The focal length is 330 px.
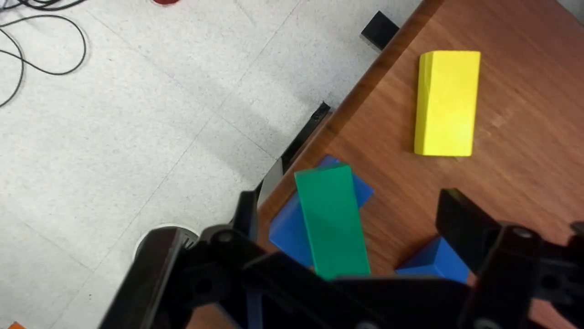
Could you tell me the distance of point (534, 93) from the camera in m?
0.20

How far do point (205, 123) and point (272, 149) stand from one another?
0.672 ft

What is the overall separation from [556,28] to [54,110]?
1120 mm

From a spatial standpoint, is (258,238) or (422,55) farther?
(258,238)

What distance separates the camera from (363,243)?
0.548 ft

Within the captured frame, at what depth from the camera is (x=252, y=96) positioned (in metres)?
0.95

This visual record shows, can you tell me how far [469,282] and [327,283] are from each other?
0.576 ft

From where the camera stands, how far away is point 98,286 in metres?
1.01

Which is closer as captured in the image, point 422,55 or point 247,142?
point 422,55

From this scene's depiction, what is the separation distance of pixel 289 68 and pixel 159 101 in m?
0.38

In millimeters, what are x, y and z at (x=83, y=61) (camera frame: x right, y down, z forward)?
(-582, -287, 933)

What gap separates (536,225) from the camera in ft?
0.71

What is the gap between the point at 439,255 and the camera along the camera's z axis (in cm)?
20.3

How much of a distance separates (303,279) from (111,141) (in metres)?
1.02

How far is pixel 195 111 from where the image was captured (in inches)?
37.63

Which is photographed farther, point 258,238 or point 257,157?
point 257,157

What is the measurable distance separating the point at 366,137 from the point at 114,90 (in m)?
0.94

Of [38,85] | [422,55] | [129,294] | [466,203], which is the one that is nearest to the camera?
[129,294]

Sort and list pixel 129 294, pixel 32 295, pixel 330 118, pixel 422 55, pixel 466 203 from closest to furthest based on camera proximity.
1. pixel 129 294
2. pixel 466 203
3. pixel 422 55
4. pixel 330 118
5. pixel 32 295

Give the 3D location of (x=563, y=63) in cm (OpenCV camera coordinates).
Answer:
(16.4, -6.1, 20.3)

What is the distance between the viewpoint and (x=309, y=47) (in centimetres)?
93.5

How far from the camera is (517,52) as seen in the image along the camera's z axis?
0.660ft

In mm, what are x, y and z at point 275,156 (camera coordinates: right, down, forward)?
(-49, -24, 975)
